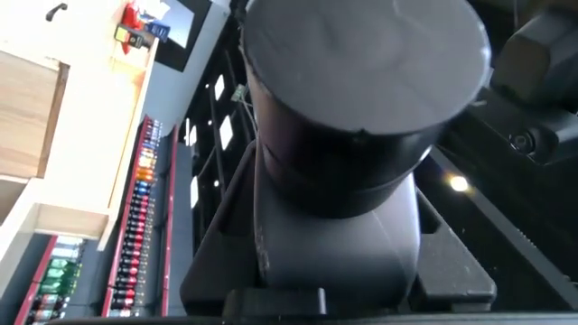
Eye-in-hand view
Of pixel x=112, y=184 and pixel x=113, y=146, the one sitting further away is pixel x=113, y=146.
Of pixel x=113, y=141 and pixel x=41, y=15, the one sitting further away is pixel x=113, y=141.
Of pixel x=351, y=79 and pixel x=70, y=216, the one sitting further away is pixel x=70, y=216.
The vector from pixel x=351, y=79 to pixel x=73, y=171 has a length of 118.5 cm.
The depth of pixel x=73, y=171 is 97.8 cm.
